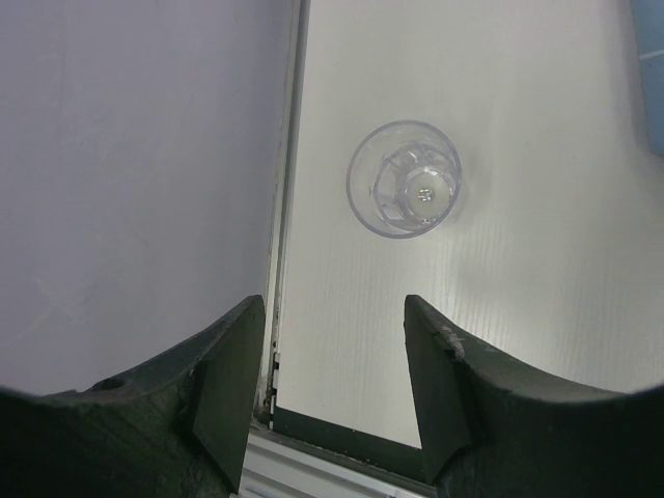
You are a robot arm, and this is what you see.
What's the distance to the spot at pixel (29,378) from the camera position? In m, please.
Answer: The camera is 0.268 m from the spot at pixel (29,378).
What's the distance to the spot at pixel (552,193) from the camera position? In m, please.
Answer: The camera is 0.322 m from the spot at pixel (552,193).
What's the distance to the spot at pixel (44,20) from the camera position? In m, please.
Answer: The camera is 0.255 m from the spot at pixel (44,20).
What's the distance to the spot at pixel (315,282) from the camera position? In m, please.
Answer: The camera is 0.416 m from the spot at pixel (315,282).
What's the distance to the spot at pixel (288,210) from the camera position? In m, please.
Answer: The camera is 0.452 m from the spot at pixel (288,210).
